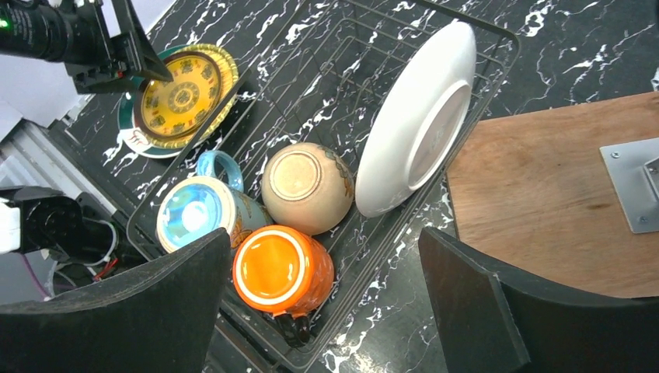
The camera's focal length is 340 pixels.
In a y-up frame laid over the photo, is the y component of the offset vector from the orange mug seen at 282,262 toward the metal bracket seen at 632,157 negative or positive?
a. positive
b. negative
a
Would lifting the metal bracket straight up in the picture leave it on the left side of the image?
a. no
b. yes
a
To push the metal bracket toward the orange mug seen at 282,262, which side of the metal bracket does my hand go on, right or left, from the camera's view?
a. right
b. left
a
